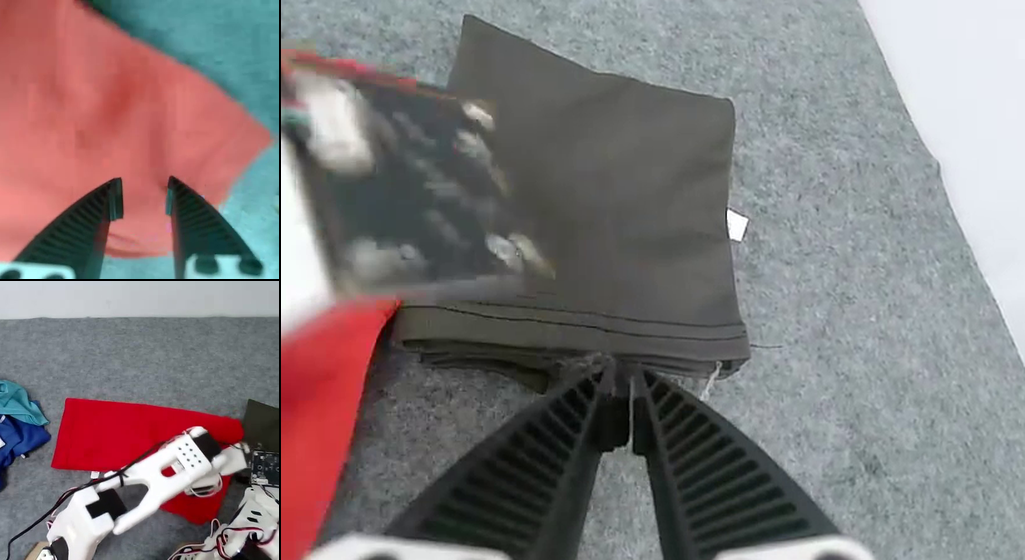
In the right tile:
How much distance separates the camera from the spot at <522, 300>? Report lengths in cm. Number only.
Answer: 22.4
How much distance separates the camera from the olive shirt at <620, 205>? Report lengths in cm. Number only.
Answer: 27.2
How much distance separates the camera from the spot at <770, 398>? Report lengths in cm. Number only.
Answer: 30.3
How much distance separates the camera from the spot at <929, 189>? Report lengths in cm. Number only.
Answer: 45.1
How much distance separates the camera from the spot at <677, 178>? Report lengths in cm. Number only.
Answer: 29.1
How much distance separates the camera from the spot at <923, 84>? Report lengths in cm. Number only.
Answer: 46.5
